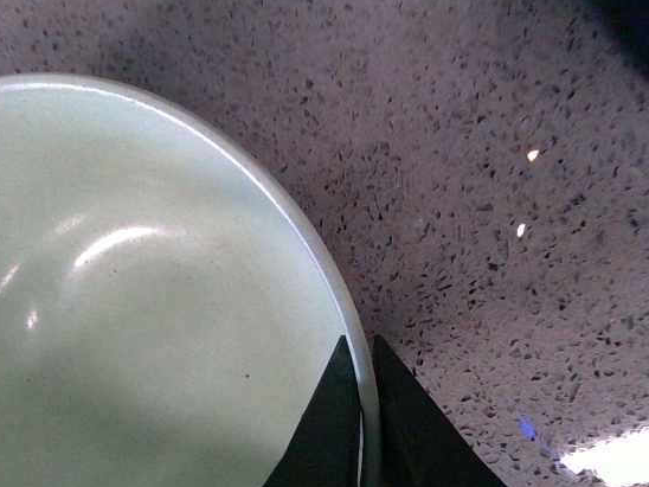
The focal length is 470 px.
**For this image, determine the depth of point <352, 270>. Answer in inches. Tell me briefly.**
Estimated at 5.2 inches.

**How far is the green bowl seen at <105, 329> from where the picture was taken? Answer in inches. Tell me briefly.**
I'd estimate 5.4 inches.

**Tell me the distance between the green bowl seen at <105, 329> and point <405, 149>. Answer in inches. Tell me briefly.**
roughly 4.0 inches

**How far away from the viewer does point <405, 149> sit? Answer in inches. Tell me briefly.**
It's about 5.1 inches away.

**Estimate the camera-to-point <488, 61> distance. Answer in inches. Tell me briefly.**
It's about 5.0 inches away.

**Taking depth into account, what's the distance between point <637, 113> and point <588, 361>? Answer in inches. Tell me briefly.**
2.6 inches

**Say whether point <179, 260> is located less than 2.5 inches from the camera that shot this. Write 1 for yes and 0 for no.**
0

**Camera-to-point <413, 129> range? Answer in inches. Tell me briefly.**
5.1 inches.

